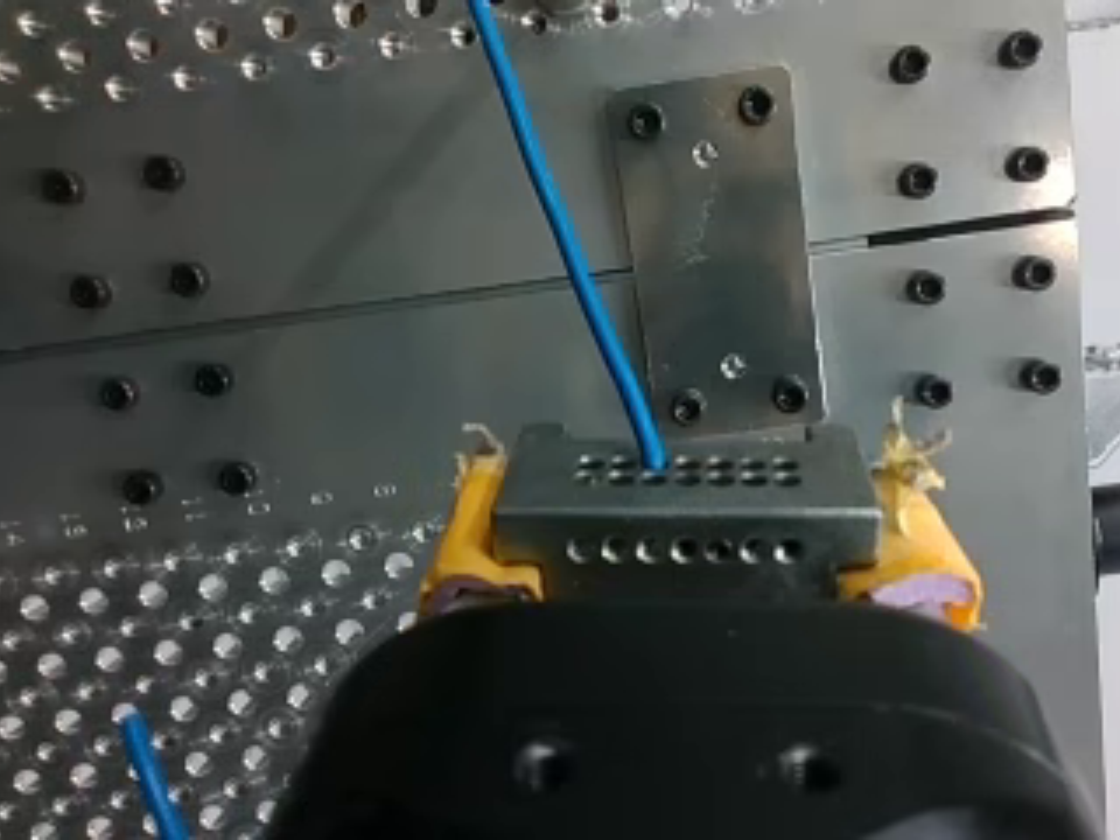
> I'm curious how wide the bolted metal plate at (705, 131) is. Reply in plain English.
Maybe 50 millimetres.
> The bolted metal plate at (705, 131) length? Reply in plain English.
That's around 98 millimetres.
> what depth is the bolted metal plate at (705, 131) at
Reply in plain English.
I'd say 292 millimetres.
